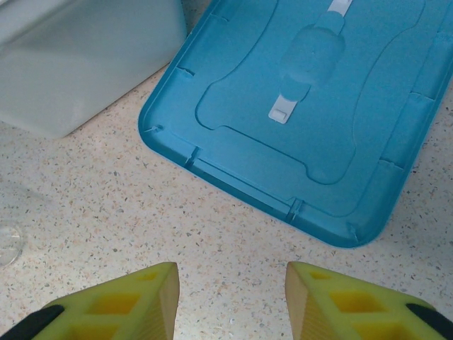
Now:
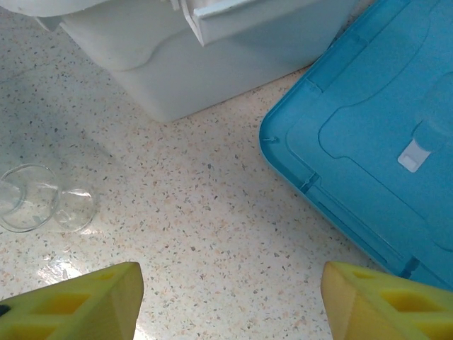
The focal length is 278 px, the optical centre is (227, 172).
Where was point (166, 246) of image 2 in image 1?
[91, 255]
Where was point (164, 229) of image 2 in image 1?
[87, 240]
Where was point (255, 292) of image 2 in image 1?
hidden
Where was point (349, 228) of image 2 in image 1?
[246, 191]
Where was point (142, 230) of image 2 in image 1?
[68, 247]
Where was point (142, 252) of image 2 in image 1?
[71, 266]
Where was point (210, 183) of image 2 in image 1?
[119, 188]
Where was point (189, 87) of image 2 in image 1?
[61, 110]
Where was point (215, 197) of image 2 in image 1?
[125, 199]
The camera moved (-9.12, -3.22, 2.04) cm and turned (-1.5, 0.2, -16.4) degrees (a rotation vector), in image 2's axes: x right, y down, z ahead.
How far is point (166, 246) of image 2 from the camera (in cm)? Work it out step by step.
Match in image 1: (91, 255)
Lens distortion: small
Corrected for the turn = (91, 255) rotated by (1.5, -0.2, 16.4) degrees = (74, 206)
Shift in x = 74 - 166 = -92 px
Pixels from centre = 74 - 227 = -153 px
Depth = (focal length * move right - pixels from centre * move ahead) / shift = (278 * (-9.12) - (-153) * 2.04) / (-92) = (-2535.36 - (-312.12)) / (-92) = -2223.24 / (-92) = 24.2 cm
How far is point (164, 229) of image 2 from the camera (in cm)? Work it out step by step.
Match in image 1: (87, 240)
Lens distortion: small
Corrected for the turn = (87, 240) rotated by (1.5, -0.2, 16.4) degrees = (74, 190)
Shift in x = 74 - 164 = -90 px
Pixels from centre = 74 - 227 = -153 px
Depth = (focal length * move right - pixels from centre * move ahead) / shift = (278 * (-9.12) - (-153) * 2.04) / (-90) = (-2535.36 - (-312.12)) / (-90) = -2223.24 / (-90) = 24.7 cm
